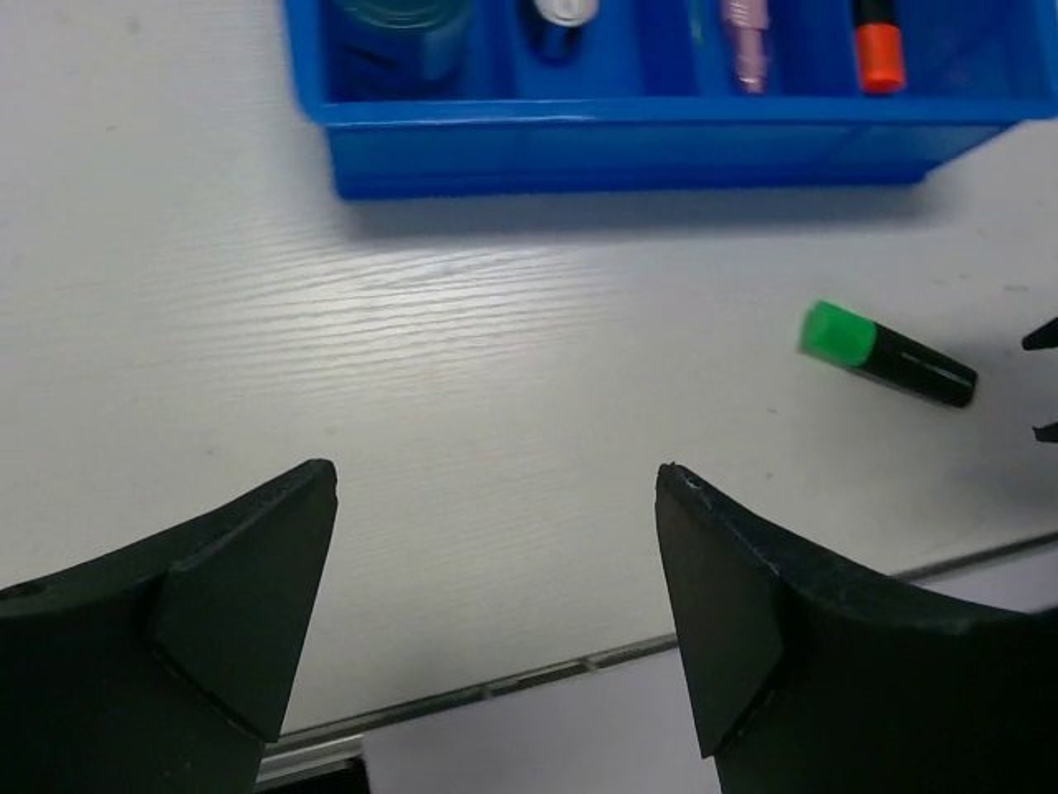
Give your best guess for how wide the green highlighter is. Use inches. 1.1 inches
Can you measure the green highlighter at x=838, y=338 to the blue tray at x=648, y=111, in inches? 6.5 inches
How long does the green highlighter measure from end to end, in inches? 4.1 inches
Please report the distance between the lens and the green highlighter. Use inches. 13.5 inches
